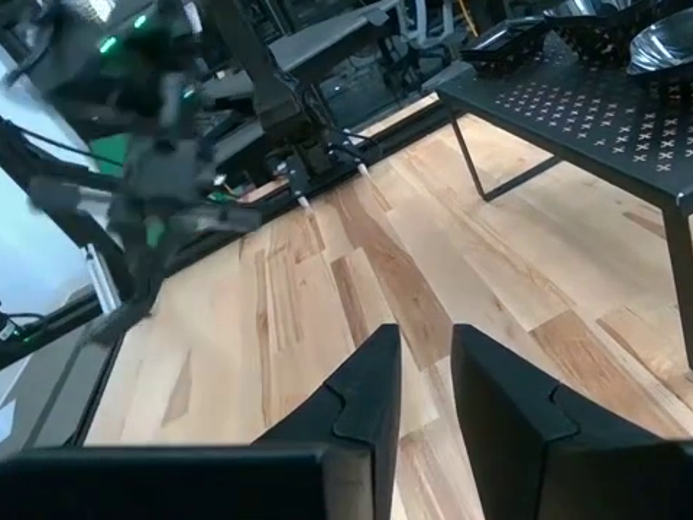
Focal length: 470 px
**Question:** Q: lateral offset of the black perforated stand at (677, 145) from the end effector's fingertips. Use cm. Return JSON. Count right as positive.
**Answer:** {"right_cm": 13.2}

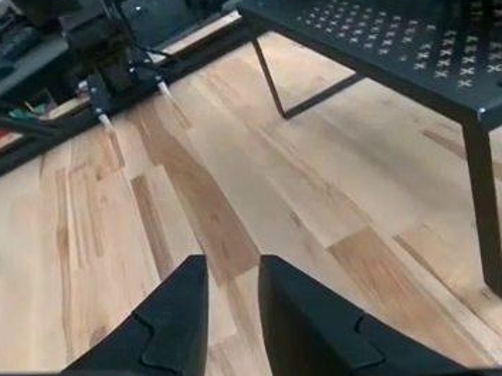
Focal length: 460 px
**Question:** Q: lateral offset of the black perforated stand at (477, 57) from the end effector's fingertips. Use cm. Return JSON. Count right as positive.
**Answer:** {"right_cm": 13.0}

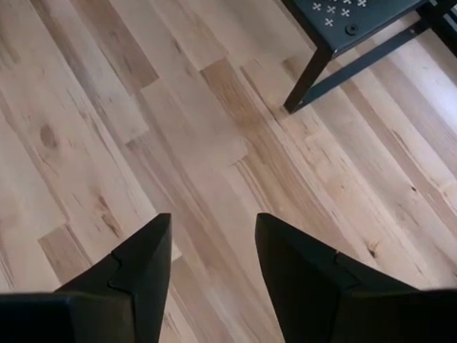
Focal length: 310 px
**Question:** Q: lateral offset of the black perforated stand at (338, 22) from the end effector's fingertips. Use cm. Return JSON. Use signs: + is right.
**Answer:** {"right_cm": 10.5}

